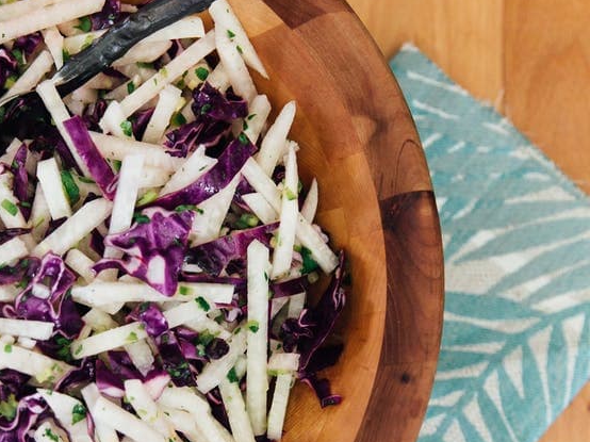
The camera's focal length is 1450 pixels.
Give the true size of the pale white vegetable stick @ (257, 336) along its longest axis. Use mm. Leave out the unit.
63
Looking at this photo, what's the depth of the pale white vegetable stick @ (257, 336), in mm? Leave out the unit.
471
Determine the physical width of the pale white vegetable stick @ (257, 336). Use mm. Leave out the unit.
6
